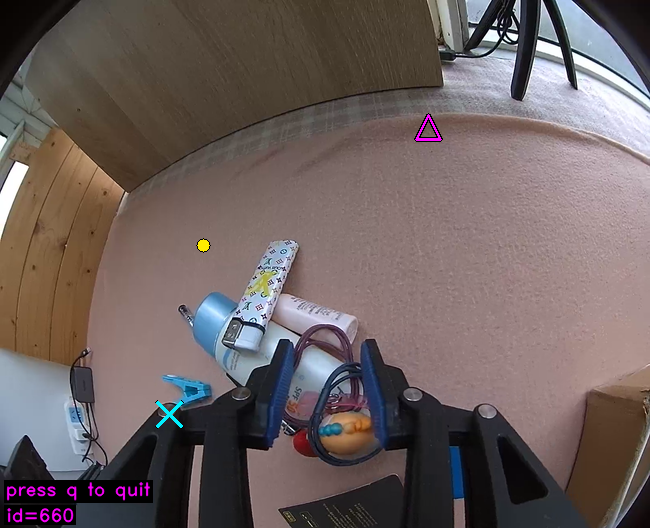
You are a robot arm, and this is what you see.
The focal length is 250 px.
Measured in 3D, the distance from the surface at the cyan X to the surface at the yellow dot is 0.19 meters.
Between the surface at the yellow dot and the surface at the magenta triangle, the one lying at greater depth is the surface at the yellow dot.
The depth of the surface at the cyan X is 0.06 meters.
